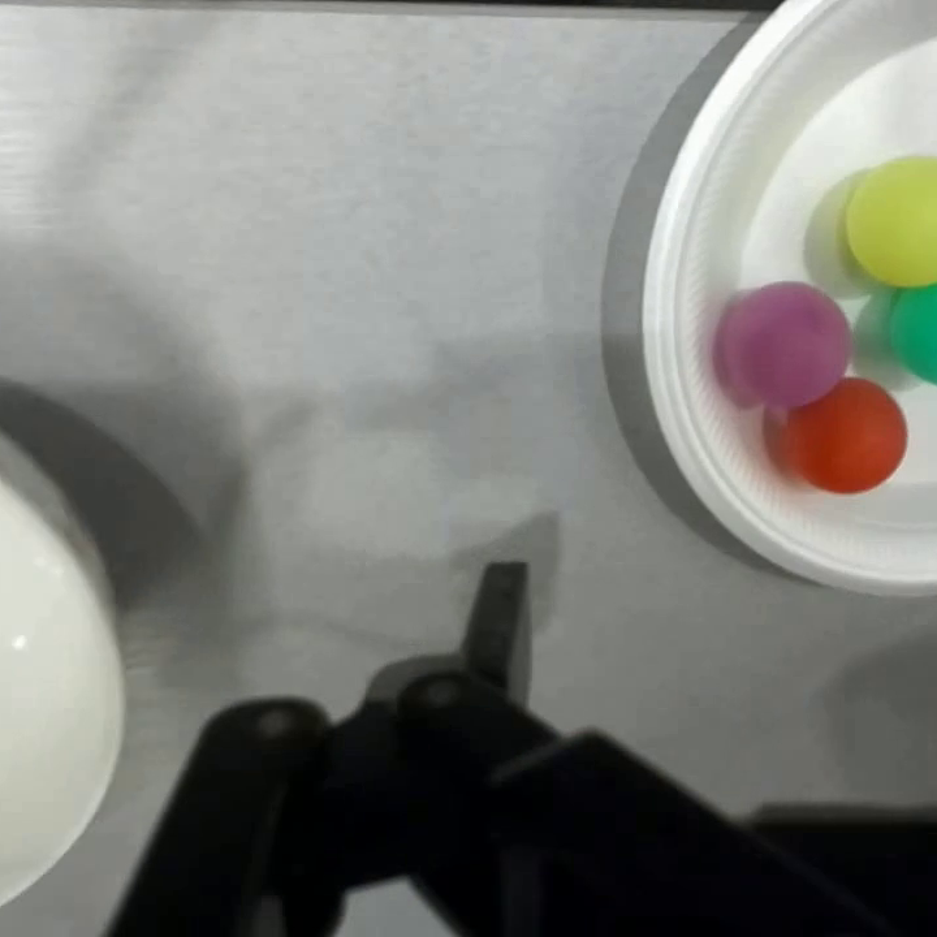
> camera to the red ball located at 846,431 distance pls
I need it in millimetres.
roughly 304 mm
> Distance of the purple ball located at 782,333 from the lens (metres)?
roughly 0.28 m
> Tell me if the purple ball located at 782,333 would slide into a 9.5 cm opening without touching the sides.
yep
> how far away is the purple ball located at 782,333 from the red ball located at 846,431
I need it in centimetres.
roughly 4 cm
